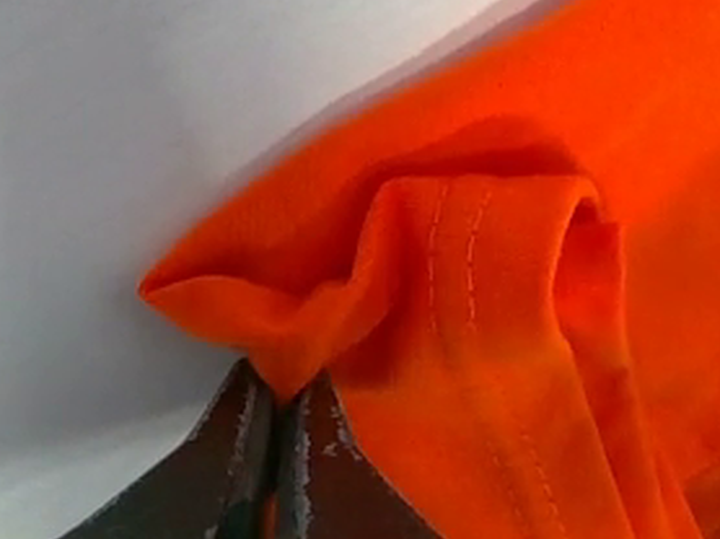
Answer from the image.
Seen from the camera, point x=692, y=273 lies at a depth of 17 centimeters.
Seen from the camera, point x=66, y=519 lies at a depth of 15 centimeters.
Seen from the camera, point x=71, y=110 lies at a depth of 12 centimeters.
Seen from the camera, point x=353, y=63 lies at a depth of 13 centimeters.
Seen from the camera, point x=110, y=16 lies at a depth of 12 centimeters.
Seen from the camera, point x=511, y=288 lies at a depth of 15 centimeters.
